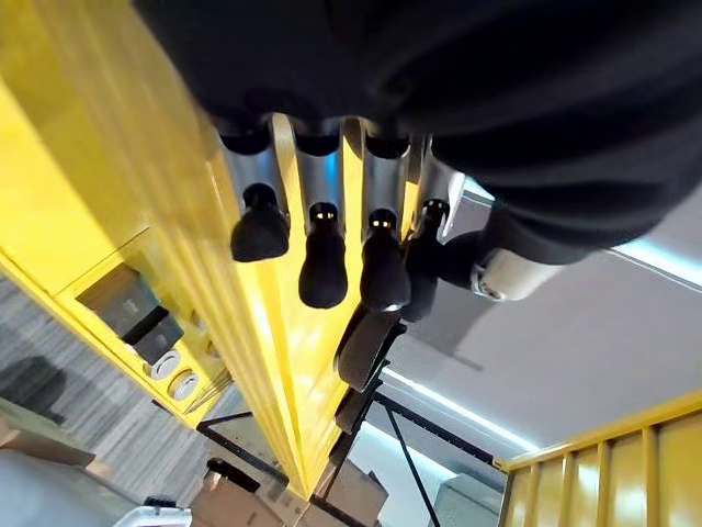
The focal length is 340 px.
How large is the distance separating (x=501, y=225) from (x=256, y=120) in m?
0.067

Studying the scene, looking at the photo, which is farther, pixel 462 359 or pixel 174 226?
pixel 462 359

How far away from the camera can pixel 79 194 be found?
0.527 metres

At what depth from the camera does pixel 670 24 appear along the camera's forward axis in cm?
3.7

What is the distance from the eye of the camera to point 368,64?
5.9cm

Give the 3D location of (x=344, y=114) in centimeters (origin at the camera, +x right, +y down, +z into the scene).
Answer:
(-0.3, -3.7, 7.6)

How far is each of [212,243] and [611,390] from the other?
47.67 inches

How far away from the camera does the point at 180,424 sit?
61.18 inches

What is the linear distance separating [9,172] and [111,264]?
0.752ft

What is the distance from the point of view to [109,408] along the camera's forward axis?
109.2cm

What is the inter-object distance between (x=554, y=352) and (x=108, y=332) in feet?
3.770

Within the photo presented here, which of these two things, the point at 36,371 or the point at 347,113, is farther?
the point at 36,371

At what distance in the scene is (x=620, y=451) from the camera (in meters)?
0.922

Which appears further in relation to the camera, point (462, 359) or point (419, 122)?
point (462, 359)

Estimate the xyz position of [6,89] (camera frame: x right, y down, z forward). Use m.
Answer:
(-0.410, -0.225, 0.391)

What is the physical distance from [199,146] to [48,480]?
2.493ft

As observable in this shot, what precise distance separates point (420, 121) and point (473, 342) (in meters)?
1.265

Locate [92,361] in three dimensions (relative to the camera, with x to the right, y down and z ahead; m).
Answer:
(-0.738, 0.216, 0.954)

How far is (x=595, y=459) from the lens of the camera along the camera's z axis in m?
0.984

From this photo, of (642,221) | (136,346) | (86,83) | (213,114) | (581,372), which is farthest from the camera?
(581,372)

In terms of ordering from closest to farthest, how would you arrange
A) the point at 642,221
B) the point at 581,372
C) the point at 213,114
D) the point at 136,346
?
the point at 642,221 → the point at 213,114 → the point at 136,346 → the point at 581,372

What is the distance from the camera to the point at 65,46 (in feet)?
0.389

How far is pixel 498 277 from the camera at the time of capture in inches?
3.66
